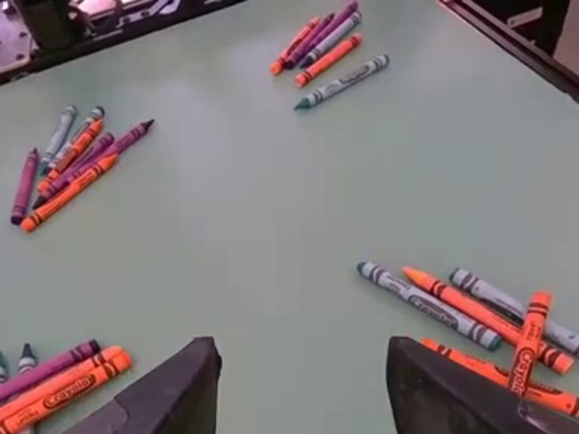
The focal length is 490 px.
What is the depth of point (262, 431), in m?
0.239
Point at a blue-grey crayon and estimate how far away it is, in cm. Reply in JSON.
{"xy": [422, 300], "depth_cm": 26.1}
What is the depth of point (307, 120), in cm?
39.0
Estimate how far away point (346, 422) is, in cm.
23.5
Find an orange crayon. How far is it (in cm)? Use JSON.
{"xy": [557, 360], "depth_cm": 22.8}
